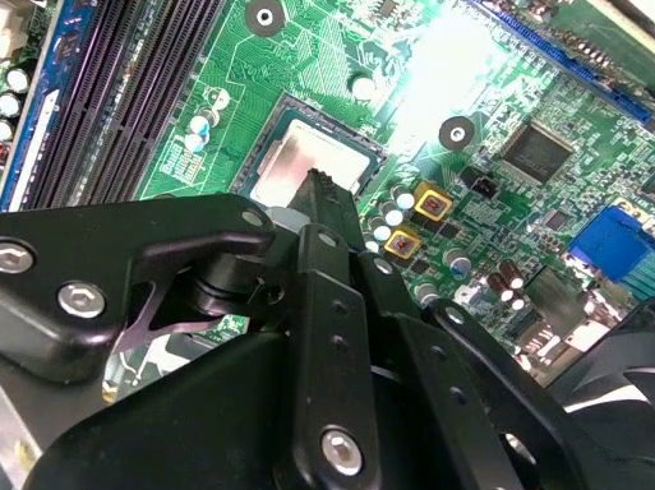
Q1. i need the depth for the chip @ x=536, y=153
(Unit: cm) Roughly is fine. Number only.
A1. 17

